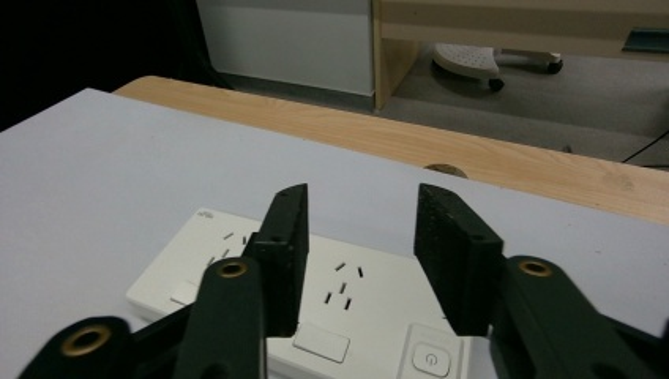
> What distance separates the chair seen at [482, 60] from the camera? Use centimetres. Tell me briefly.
164 centimetres.
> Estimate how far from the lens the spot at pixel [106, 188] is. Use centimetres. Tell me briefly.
The camera is 35 centimetres from the spot at pixel [106, 188].
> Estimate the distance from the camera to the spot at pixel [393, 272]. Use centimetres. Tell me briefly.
Its depth is about 22 centimetres.
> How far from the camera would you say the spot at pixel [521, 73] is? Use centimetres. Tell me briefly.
About 173 centimetres from the camera.
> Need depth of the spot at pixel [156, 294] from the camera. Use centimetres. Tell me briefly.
Around 22 centimetres.
